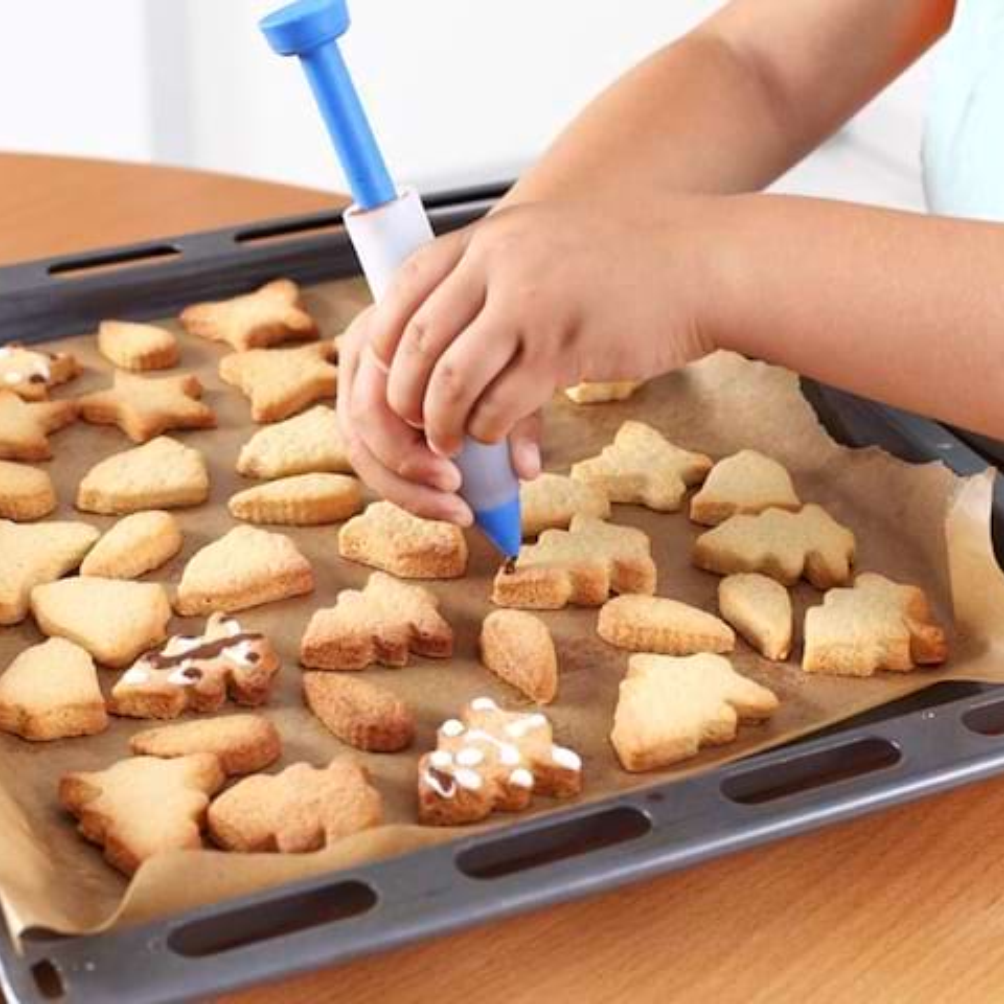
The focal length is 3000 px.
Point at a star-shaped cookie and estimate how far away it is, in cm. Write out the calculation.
Pixel: (149, 404)
Opposite edges: (80, 406), (214, 413)
Span in pixels = sqrt((214 - 80)**2 + (413 - 406)**2) = 134 px
Real span ~ 5.5 cm
Distance from the camera = focal length * real span / span in pixels = 3000 * 5.5 / 134 = 123.1 cm
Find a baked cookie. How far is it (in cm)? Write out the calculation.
Pixel: (295, 808)
Opposite edges: (210, 825), (379, 795)
Span in pixels = sqrt((379 - 210)**2 + (825 - 795)**2) = 172 px
Real span ~ 5.6 cm
Distance from the camera = focal length * real span / span in pixels = 3000 * 5.6 / 172 = 97.7 cm
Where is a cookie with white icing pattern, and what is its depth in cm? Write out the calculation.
Pixel: (492, 766)
Opposite edges: (419, 783), (569, 749)
Span in pixels = sqrt((569 - 419)**2 + (783 - 749)**2) = 154 px
Real span ~ 5.2 cm
Distance from the camera = focal length * real span / span in pixels = 3000 * 5.2 / 154 = 101.3 cm
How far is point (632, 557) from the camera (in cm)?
113.3
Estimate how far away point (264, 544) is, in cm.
113.1
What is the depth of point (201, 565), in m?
1.123
